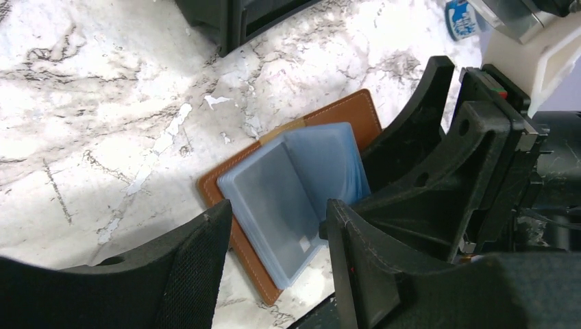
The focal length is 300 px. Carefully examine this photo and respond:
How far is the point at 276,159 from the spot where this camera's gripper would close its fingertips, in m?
0.060

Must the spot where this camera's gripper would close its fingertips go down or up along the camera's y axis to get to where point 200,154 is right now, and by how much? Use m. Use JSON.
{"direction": "up", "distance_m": 0.027}

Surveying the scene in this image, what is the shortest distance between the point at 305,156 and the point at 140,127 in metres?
0.101

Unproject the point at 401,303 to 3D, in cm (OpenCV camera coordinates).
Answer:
(2.0, 2.5, 5.4)

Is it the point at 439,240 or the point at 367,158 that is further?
the point at 367,158

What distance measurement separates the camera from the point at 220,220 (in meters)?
0.124

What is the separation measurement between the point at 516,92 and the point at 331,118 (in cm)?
11.5

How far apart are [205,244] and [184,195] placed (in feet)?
0.279

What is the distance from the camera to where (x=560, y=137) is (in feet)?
0.488

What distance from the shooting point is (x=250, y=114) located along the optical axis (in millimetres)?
214

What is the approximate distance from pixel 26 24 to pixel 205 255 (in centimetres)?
13.5

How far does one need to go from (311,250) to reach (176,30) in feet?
0.580

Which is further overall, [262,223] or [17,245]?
[262,223]

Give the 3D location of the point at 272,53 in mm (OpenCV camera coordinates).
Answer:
(-16, -89, 230)

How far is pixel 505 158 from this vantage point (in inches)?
5.03

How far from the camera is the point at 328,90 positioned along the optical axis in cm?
27.3

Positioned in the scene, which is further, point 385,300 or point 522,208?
point 522,208

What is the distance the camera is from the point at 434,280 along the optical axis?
4.4 cm

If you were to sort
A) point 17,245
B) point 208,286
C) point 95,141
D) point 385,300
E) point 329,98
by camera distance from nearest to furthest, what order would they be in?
point 385,300 → point 208,286 → point 17,245 → point 95,141 → point 329,98

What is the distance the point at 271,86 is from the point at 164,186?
10.9 cm

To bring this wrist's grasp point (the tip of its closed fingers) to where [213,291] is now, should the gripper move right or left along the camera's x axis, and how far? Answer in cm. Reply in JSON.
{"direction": "left", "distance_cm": 2.3}

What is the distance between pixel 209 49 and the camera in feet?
0.638

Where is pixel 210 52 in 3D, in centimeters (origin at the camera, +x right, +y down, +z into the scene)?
(-5.4, -7.6, 19.5)

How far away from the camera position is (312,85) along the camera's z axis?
259 mm

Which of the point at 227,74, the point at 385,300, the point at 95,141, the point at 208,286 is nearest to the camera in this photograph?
the point at 385,300

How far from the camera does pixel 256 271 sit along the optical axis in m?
0.201

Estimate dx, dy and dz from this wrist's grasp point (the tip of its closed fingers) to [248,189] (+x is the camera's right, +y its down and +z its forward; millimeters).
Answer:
(-21, -5, 41)
